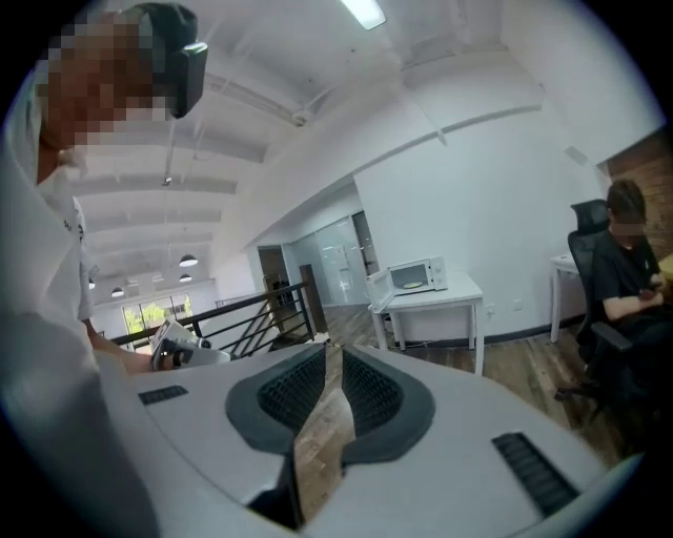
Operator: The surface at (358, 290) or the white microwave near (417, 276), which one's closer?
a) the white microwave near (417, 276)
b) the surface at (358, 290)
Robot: a
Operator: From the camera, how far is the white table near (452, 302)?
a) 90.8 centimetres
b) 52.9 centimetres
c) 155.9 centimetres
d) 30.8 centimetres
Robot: a
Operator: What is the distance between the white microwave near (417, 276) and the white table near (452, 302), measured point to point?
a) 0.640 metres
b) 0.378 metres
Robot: b
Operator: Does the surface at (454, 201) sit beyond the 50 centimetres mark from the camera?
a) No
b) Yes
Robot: b
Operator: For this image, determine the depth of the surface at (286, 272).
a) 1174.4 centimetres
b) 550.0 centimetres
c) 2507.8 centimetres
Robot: b
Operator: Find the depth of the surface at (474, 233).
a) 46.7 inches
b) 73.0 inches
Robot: a
